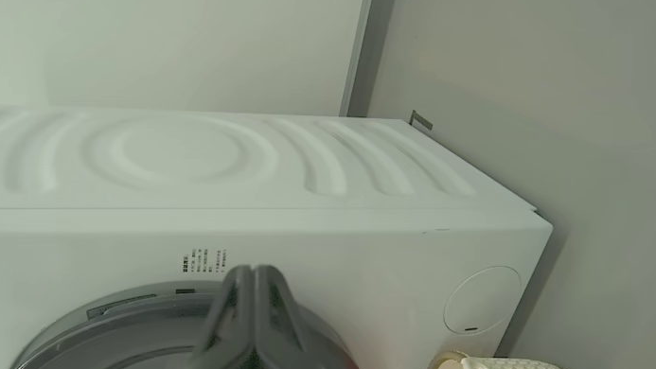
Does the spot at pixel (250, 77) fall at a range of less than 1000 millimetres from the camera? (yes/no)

Yes

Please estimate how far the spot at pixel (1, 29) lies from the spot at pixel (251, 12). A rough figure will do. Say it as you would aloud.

Three hundred sixty millimetres

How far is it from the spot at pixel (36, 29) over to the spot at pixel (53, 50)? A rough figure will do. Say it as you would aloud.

Thirty-four millimetres

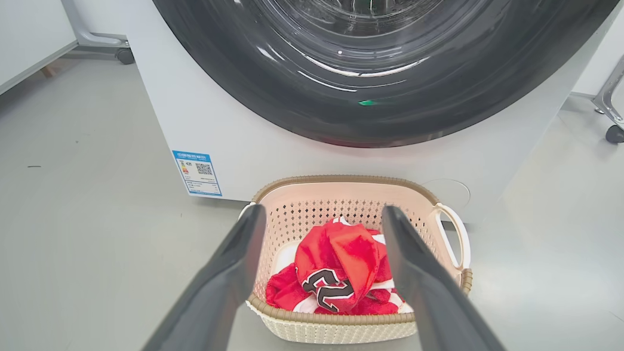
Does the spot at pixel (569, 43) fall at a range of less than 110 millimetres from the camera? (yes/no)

No

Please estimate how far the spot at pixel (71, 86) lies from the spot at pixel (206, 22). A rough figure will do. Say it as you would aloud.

Six hundred eighty-six millimetres

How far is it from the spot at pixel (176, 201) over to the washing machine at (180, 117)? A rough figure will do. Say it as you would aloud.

One hundred fifty-two millimetres

